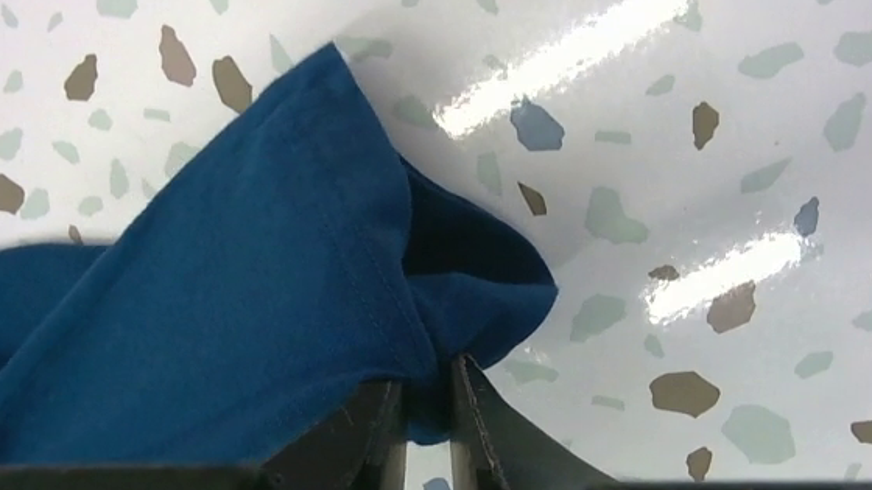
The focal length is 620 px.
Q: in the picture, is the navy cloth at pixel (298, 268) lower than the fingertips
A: no
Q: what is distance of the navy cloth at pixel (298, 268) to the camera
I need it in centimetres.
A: 19.1 cm
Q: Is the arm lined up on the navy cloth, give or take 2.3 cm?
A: no
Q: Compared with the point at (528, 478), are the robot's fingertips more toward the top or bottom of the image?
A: top
